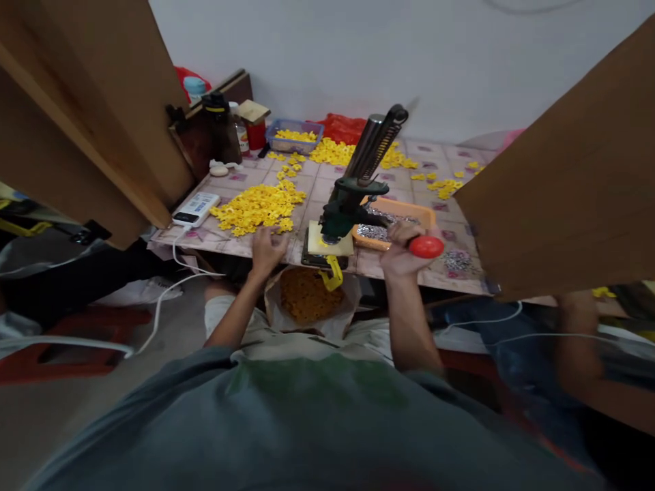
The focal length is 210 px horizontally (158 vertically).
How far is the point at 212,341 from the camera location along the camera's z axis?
387mm

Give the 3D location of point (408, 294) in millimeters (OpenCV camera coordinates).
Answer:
(119, 99, 344)

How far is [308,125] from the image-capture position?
887 mm

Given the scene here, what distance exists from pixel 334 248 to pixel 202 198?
0.41 metres

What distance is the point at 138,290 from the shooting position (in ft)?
2.96

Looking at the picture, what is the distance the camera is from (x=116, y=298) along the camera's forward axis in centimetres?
85.8

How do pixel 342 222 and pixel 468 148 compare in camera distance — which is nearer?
pixel 342 222

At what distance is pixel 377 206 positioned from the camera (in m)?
0.67

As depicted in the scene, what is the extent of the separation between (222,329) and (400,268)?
14.09 inches

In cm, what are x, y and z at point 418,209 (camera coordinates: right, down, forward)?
(26.1, -13.9, 66.5)

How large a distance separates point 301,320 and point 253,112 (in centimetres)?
103.1

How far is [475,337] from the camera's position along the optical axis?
0.91 metres

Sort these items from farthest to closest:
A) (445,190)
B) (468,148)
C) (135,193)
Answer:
(468,148)
(445,190)
(135,193)

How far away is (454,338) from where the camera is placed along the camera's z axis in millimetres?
954

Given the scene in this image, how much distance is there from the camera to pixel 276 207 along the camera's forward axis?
1.960 feet

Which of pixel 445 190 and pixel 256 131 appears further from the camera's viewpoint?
pixel 445 190

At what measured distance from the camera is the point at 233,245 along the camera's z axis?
0.52 m

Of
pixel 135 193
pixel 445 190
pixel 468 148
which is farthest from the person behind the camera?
pixel 468 148

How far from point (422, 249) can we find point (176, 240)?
534 mm

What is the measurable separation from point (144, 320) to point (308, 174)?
1.23 m

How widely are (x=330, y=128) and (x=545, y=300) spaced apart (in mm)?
1019

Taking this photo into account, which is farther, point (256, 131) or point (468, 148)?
point (468, 148)

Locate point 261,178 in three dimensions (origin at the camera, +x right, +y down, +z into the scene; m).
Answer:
(-0.227, -0.304, 0.700)
